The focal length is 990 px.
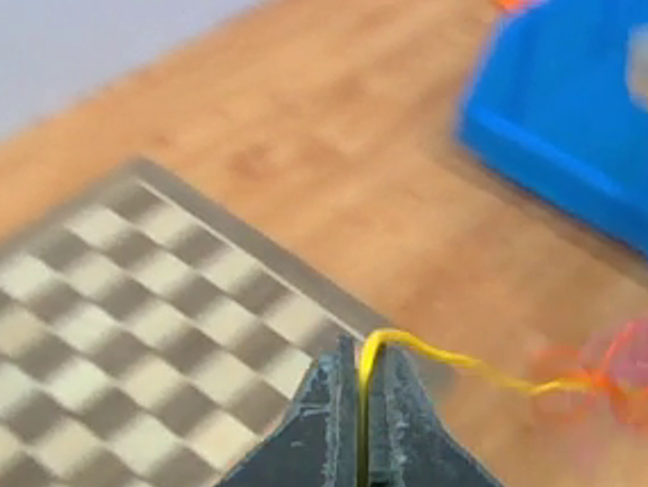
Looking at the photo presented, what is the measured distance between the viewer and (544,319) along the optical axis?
2.152 feet

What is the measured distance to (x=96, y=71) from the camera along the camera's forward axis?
798 millimetres

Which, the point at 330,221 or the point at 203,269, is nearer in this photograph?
the point at 203,269

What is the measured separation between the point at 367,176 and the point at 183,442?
275mm

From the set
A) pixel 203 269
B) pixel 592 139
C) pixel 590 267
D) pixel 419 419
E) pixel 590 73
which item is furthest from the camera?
pixel 590 73

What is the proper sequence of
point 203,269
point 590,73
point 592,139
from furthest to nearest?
point 590,73 > point 592,139 > point 203,269

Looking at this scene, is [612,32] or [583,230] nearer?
[583,230]

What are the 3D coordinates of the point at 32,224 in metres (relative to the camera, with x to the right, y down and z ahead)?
(-0.194, -0.013, 0.669)

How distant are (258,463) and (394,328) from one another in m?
0.547

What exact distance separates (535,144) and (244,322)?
247 millimetres

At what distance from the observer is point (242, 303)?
0.624 meters

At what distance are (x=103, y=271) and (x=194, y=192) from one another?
0.304 feet

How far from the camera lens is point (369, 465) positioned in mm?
96

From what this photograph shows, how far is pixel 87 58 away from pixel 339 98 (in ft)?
0.663

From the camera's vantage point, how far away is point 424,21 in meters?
0.893

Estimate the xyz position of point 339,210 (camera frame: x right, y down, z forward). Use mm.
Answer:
(12, -24, 722)

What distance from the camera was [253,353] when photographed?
0.597 meters

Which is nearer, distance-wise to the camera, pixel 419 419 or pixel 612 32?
pixel 419 419

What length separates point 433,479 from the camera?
0.092m

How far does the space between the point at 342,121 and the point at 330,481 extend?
0.711 meters

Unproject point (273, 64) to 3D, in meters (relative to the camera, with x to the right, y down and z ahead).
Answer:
(-0.042, -0.151, 0.840)

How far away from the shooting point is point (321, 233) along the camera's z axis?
70.3cm

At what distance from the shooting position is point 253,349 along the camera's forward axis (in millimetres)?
601
